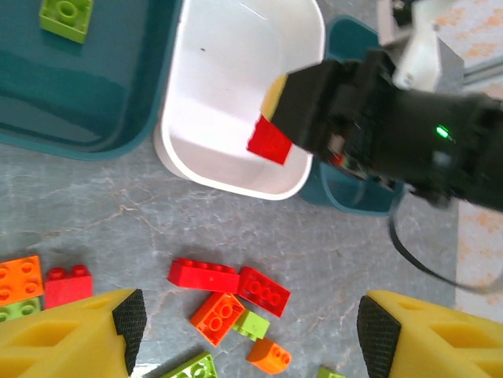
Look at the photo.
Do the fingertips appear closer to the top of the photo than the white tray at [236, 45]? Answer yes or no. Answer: No.
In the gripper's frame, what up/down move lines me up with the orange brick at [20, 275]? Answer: 8.9 cm down.
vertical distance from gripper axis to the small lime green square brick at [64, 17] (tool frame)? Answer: 8.9 cm up.
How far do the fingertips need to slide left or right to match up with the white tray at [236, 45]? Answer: 1.9 cm to the left.
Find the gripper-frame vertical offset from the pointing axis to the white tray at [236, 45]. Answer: 6.7 cm up.
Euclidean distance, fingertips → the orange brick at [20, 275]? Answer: About 22.8 cm.
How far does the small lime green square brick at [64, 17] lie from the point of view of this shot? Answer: About 24.7 cm.
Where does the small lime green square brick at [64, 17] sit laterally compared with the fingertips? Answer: 15.2 cm to the left.
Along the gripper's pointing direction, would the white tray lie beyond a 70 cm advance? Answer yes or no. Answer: No.
